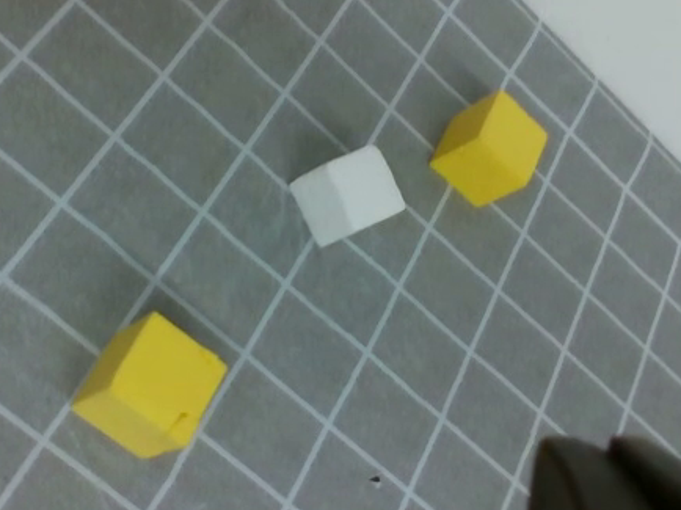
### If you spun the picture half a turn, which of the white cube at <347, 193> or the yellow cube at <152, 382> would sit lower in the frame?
the white cube

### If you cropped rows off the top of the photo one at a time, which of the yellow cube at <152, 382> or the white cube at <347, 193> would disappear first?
the white cube

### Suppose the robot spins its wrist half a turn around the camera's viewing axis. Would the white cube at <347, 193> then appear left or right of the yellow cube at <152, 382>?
left

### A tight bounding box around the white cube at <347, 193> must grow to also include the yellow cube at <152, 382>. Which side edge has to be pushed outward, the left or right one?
left

